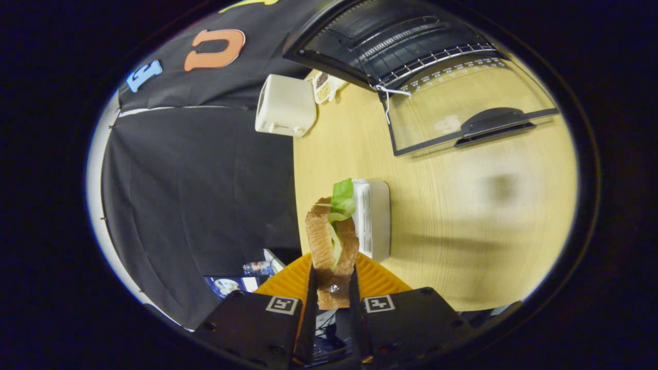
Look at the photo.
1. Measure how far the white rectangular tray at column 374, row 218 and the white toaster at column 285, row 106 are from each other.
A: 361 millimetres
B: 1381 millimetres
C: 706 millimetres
A
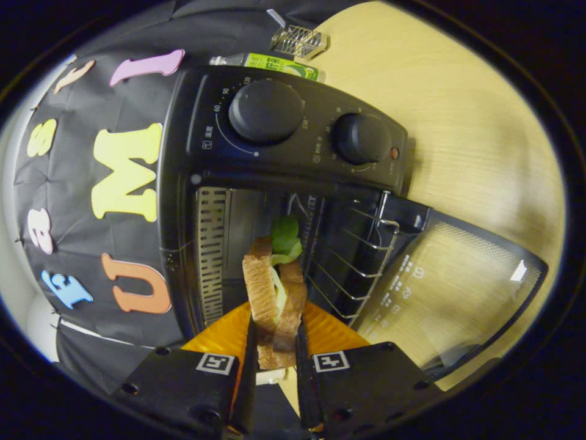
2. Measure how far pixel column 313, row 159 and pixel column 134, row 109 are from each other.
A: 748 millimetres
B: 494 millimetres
A
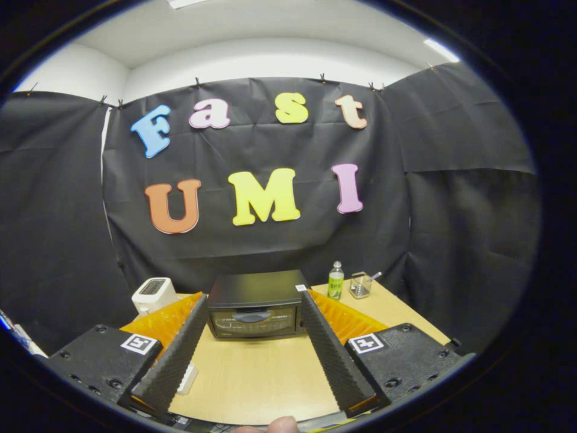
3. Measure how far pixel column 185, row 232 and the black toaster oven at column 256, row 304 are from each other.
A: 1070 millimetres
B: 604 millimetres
B
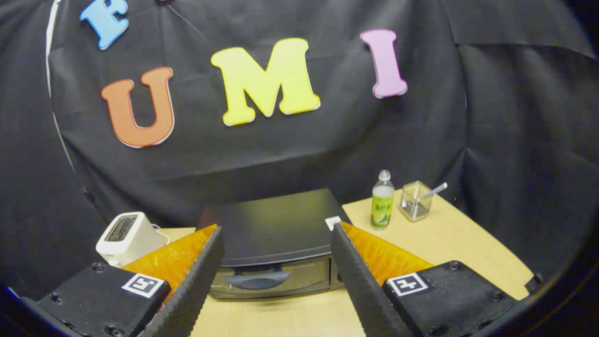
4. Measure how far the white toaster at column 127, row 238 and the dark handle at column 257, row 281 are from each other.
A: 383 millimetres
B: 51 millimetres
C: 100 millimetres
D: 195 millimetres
A
